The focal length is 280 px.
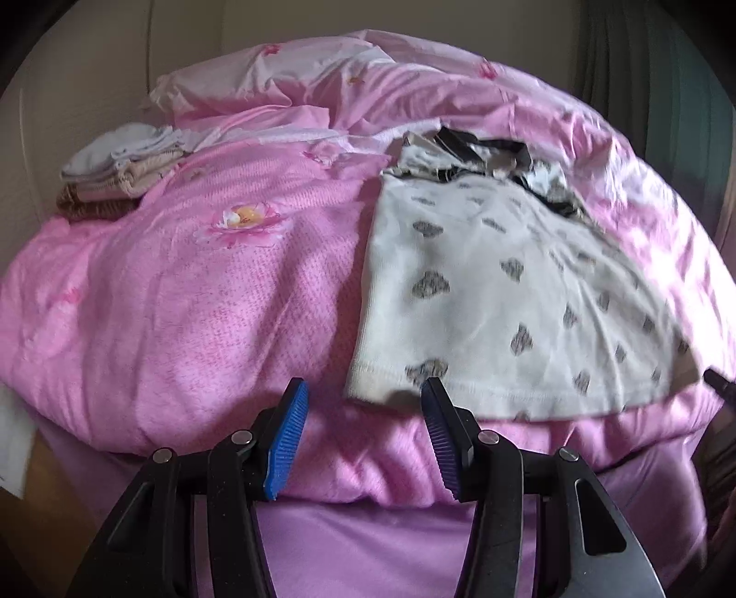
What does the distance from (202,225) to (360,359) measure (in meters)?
0.17

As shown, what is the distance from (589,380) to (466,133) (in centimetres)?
46.6

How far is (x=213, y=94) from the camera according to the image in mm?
467

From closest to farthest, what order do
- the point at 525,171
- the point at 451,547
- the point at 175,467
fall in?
the point at 175,467, the point at 451,547, the point at 525,171

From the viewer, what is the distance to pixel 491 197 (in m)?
0.27

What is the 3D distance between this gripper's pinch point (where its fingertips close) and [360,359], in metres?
0.01

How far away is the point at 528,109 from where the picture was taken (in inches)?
15.71

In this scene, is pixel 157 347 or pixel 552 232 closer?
pixel 157 347

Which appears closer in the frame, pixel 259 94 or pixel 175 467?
pixel 175 467

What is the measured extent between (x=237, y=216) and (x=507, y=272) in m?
0.21

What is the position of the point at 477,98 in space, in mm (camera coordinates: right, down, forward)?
(243, -461, 444)

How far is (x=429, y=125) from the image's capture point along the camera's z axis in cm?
42.1

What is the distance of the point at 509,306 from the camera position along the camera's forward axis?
0.520ft

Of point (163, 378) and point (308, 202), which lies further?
point (308, 202)

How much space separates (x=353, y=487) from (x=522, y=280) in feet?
0.53

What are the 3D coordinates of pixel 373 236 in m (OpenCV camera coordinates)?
(0.006, -0.050, 0.181)

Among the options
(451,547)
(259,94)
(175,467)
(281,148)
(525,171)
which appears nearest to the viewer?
(175,467)

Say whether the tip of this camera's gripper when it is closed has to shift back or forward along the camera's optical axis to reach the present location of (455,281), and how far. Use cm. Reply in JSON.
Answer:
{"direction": "forward", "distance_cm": 3.0}

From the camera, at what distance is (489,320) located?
0.15m

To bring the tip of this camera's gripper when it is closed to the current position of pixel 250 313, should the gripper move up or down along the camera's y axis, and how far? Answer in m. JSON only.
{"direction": "up", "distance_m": 0.034}

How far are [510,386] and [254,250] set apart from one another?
0.590ft

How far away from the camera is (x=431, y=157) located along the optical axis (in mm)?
372

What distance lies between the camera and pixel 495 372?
14.0cm

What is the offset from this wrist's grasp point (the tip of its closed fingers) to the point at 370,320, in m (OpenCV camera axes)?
(0.003, -0.031, 0.006)

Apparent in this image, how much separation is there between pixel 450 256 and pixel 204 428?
0.17 meters

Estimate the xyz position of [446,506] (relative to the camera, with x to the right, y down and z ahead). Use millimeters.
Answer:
(53, 125, 146)

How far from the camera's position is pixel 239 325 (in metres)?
0.14
